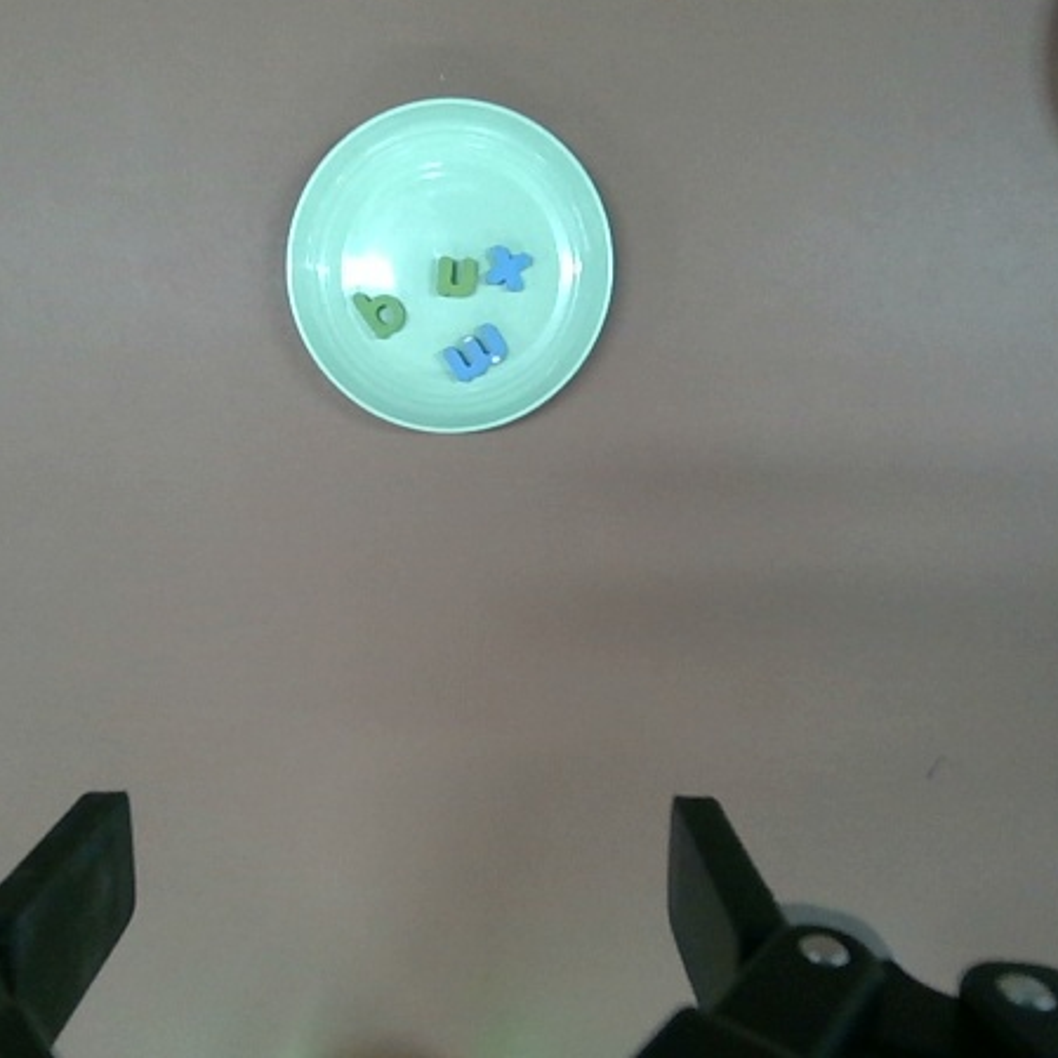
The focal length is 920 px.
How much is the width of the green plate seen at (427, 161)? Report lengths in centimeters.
20.0 centimeters
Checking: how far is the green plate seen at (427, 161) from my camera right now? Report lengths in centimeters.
56.3 centimeters
